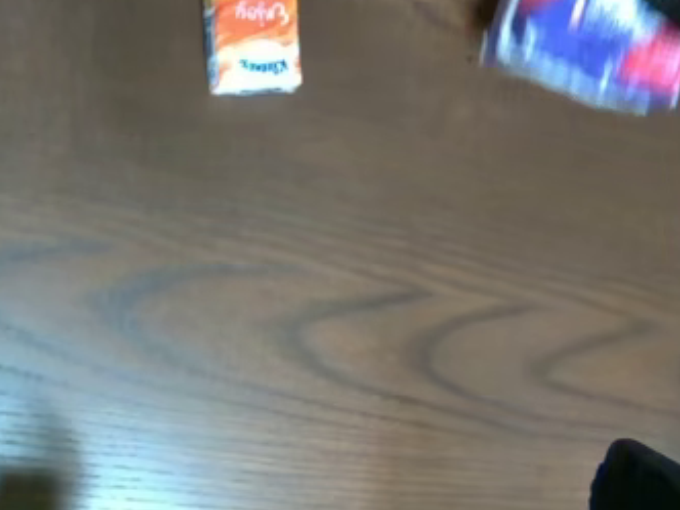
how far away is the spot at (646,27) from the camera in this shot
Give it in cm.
45.5cm or so.

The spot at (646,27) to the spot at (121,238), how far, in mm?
Around 366mm.

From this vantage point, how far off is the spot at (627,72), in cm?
Roughly 47.4cm from the viewpoint.

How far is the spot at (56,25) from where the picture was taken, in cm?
I'd say 37.5cm.

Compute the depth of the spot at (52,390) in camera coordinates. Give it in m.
Roughly 0.382m.

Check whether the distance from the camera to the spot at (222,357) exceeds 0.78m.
no

